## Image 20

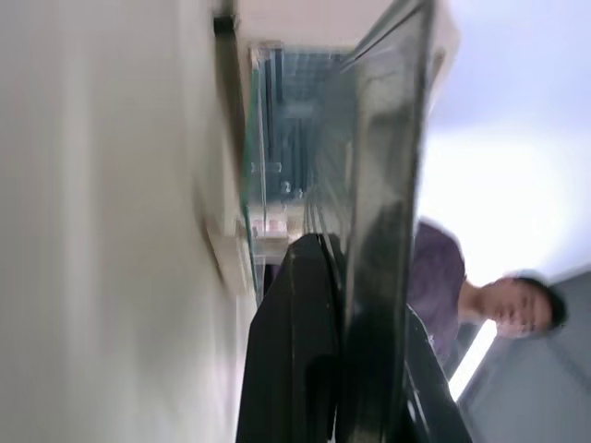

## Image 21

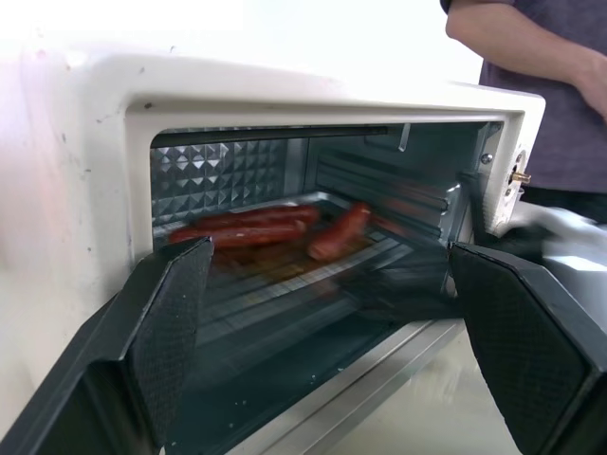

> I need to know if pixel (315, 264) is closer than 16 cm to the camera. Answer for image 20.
yes
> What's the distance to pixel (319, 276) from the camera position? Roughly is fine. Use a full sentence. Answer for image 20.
The camera is separated from pixel (319, 276) by 7 cm.
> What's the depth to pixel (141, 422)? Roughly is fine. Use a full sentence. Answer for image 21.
Along the camera's viewing axis, pixel (141, 422) is 6 cm out.
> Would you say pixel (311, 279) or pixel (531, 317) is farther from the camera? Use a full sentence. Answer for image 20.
Of pixel (311, 279) and pixel (531, 317), the one farther from the camera is pixel (531, 317).
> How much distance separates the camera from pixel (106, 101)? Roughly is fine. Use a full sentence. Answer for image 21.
The picture puts pixel (106, 101) at a depth of 8 cm.
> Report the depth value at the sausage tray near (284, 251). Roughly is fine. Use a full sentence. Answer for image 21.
The distance from the camera to the sausage tray near (284, 251) is 34 cm.
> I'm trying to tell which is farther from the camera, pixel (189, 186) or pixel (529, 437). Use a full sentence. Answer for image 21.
Comparing how far pixel (189, 186) and pixel (529, 437) are from the camera, the farther is pixel (189, 186).
